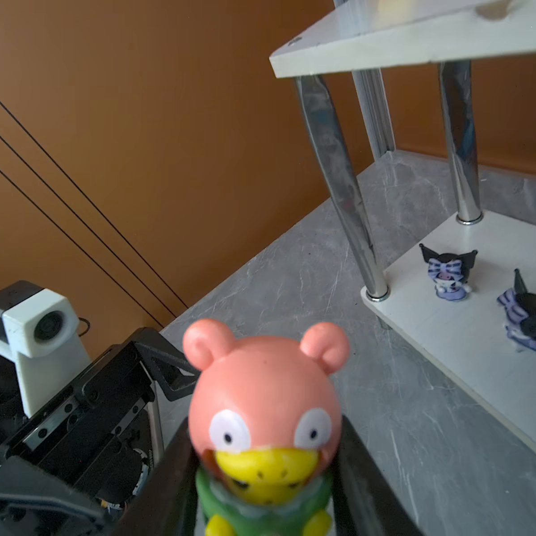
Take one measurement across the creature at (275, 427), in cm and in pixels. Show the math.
Physical size: about 3.7 cm
Opposite edges: (189, 427), (341, 427)
Apparent size = 341 - 189 = 152 px
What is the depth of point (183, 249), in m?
0.67
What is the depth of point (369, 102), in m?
0.70
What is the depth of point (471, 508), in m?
0.27
